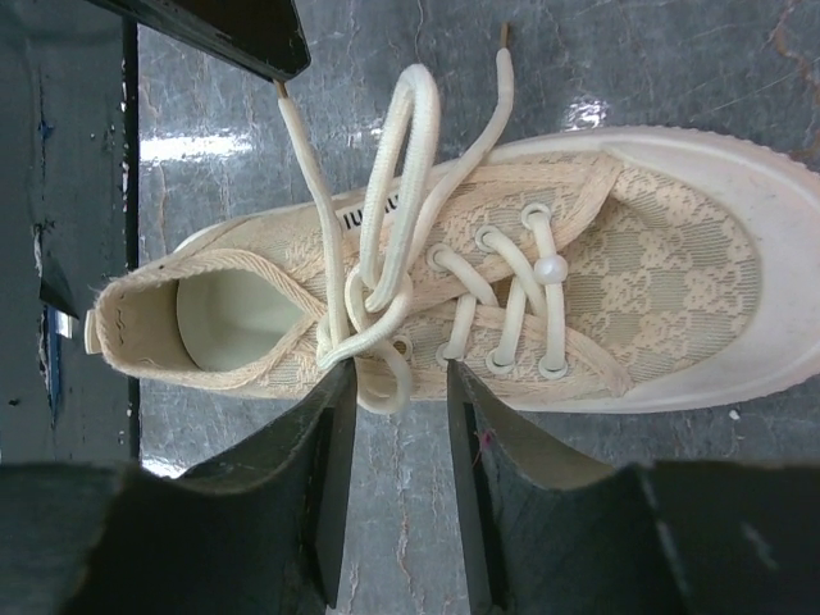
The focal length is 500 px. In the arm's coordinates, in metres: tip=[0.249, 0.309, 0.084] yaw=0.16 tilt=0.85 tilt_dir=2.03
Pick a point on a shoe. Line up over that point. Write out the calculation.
Shoe: at (607, 269)
Where the gripper would land: (410, 372)
Gap right in the picture ≈ 0.059 m
Gap up in the picture ≈ 0.032 m
Picture right, in the arm's axes = (cos(yaw), sin(yaw)) = (cos(0.16), sin(0.16)) = (0.987, 0.159)
Picture up, in the arm's axes = (-sin(yaw), cos(yaw)) = (-0.159, 0.987)
Move = gap right * picture right + gap up * picture up = 0.059 * (0.987, 0.159) + 0.032 * (-0.159, 0.987) = (0.053, 0.041) m
Goal = tip + move = (0.249, 0.309) + (0.053, 0.041) = (0.302, 0.350) m
Length of the move = sqrt(0.053^2 + 0.041^2) = 0.067 m
Lined up already (within 0.02 m)? 0.067 >= 0.02, so no
